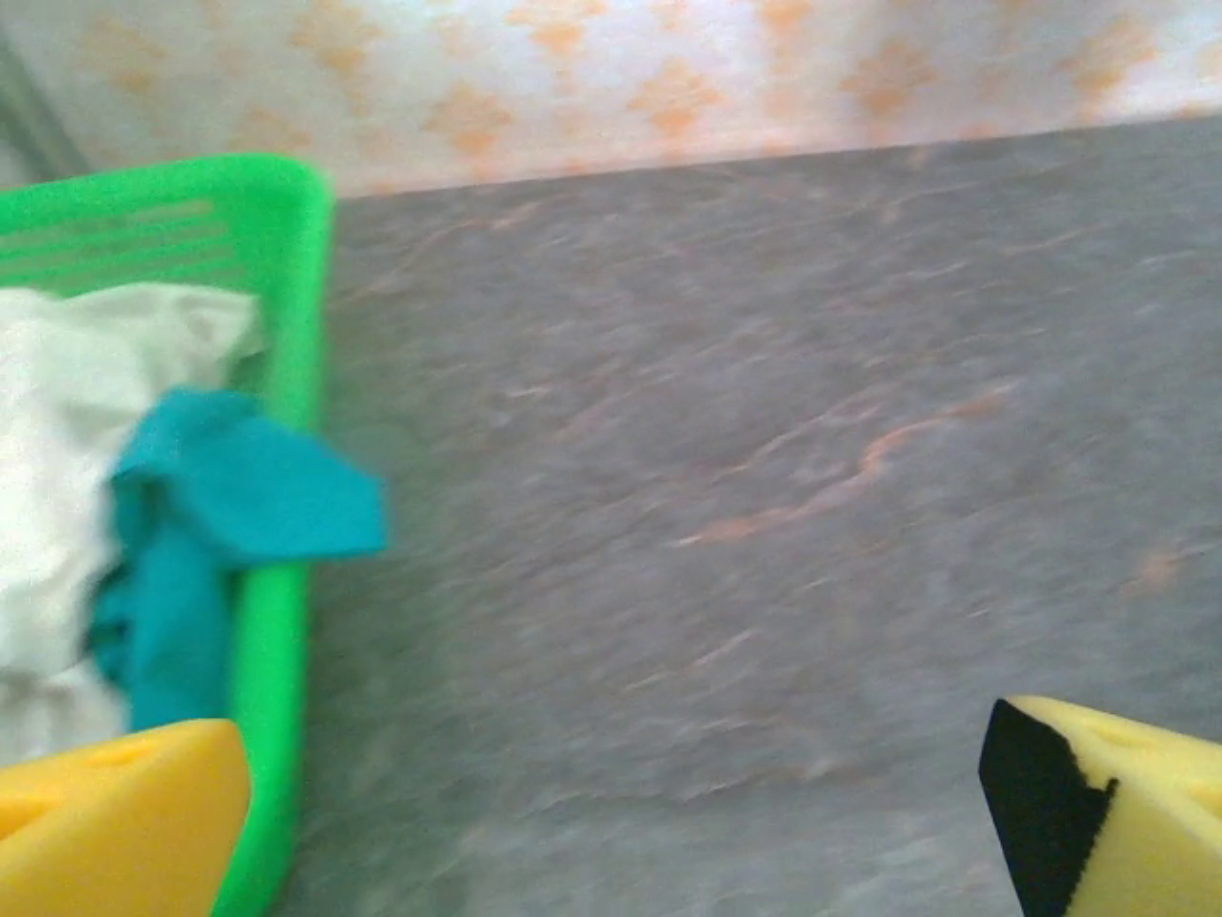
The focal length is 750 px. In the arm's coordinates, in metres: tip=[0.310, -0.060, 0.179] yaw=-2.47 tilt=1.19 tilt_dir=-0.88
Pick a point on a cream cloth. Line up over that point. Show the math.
Cream cloth: at (77, 440)
Where the gripper would land: below the picture
Gap right in the picture: about -0.175 m
Gap up in the picture: about 0.127 m
Picture right, in the arm's axes = (cos(yaw), sin(yaw)) = (cos(-2.47), sin(-2.47)) = (-0.783, -0.622)
Picture up, in the arm's axes = (-sin(yaw), cos(yaw)) = (0.622, -0.783)
Move = gap right * picture right + gap up * picture up = -0.175 * (-0.783, -0.622) + 0.127 * (0.622, -0.783) = (0.216, 0.009) m
Goal = tip + move = (0.310, -0.060) + (0.216, 0.009) = (0.526, -0.051) m
Distance to move = sqrt(0.216^2 + 0.009^2) = 0.216 m
Lined up before moving (within 0.02 m)? 0.216 >= 0.02, so no
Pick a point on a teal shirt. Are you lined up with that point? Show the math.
Teal shirt: at (210, 526)
Where the gripper would land: below the picture
Gap right in the picture: about -0.114 m
Gap up in the picture: about 0.085 m
Picture right, in the arm's axes = (cos(yaw), sin(yaw)) = (cos(-2.47), sin(-2.47)) = (-0.783, -0.622)
Picture up, in the arm's axes = (-sin(yaw), cos(yaw)) = (0.622, -0.783)
Move = gap right * picture right + gap up * picture up = -0.114 * (-0.783, -0.622) + 0.085 * (0.622, -0.783) = (0.142, 0.004) m
Goal = tip + move = (0.310, -0.060) + (0.142, 0.004) = (0.452, -0.056) m
Distance to move = sqrt(0.142^2 + 0.004^2) = 0.142 m
Lined up (within 0.02 m)? 0.142 >= 0.02, so no
